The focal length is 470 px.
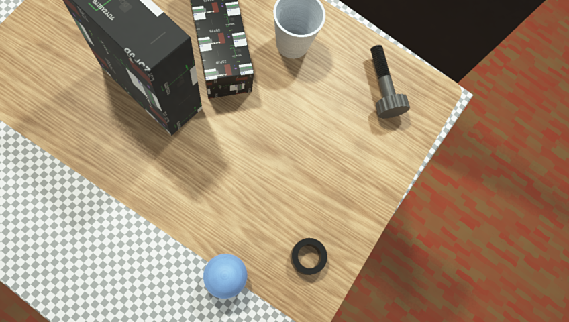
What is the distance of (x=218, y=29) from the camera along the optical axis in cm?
66.4

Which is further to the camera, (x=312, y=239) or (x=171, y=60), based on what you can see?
(x=312, y=239)

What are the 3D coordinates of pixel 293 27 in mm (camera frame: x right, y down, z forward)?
(14, -211, 739)

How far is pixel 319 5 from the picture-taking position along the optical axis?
672 mm

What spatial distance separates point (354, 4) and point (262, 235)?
703 millimetres

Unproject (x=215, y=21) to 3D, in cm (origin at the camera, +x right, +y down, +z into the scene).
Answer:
(-9.9, -19.9, 66.7)

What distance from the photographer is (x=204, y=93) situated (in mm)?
703

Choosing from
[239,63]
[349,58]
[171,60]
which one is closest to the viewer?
[171,60]

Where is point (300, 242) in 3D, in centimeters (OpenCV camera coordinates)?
(2.1, 11.1, 63.8)

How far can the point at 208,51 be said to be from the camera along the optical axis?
2.141 ft

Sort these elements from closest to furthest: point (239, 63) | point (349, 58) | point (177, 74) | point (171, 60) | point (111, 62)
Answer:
1. point (171, 60)
2. point (177, 74)
3. point (111, 62)
4. point (239, 63)
5. point (349, 58)

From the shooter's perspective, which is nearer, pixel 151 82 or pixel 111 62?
pixel 151 82

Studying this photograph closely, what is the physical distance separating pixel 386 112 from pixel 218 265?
0.327 metres

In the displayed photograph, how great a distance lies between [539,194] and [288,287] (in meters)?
1.277

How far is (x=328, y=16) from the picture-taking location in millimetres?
763

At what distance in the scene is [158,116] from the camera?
25.23 inches

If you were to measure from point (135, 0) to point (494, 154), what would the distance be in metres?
1.417

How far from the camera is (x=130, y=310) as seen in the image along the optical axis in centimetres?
61.0

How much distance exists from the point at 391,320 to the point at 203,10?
43.85 inches

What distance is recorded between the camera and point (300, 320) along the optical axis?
0.628 m

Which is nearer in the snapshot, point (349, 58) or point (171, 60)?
point (171, 60)

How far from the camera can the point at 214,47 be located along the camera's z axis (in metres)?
0.655

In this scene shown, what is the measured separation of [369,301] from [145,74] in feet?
3.736
